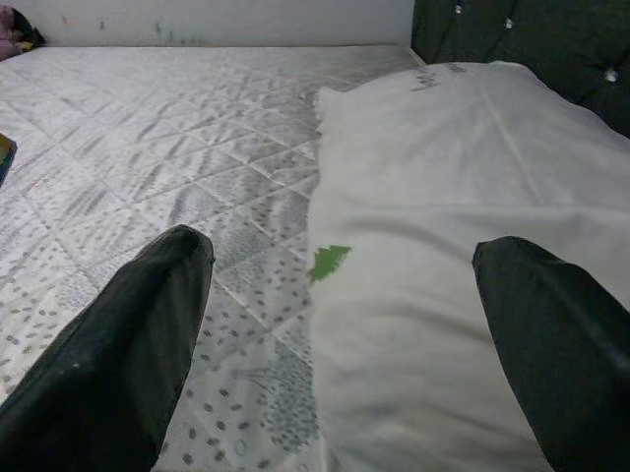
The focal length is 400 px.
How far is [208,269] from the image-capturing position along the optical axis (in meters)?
0.10

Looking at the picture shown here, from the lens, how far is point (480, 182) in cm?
29.1

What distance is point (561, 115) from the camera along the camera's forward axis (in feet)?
1.18

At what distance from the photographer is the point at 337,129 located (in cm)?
49.5

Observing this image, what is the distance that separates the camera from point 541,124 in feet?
1.12

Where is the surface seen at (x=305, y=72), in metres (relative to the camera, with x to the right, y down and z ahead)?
(-0.022, -0.432, 1.101)

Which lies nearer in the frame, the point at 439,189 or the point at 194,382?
the point at 439,189

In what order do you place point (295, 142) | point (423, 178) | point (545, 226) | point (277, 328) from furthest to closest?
point (295, 142) > point (277, 328) > point (423, 178) > point (545, 226)

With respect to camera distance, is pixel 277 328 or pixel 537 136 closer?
pixel 537 136

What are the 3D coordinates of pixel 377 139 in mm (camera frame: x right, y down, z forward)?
(64, -91, 401)

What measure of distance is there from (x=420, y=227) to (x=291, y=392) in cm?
17.3

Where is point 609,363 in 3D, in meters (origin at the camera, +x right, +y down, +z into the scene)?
(0.044, 0.020, 0.060)

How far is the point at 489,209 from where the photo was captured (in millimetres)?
256

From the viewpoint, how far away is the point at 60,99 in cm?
92.8

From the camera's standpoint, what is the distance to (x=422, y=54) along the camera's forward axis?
1.17 m

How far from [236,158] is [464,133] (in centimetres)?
42.2

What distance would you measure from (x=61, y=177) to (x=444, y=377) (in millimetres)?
637

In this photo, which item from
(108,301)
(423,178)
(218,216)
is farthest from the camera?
(218,216)

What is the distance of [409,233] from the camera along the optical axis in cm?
28.1

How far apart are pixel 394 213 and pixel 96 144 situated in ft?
2.10

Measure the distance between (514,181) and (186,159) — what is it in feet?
1.75

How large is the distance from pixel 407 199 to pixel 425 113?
0.14m

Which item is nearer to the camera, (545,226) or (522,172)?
(545,226)
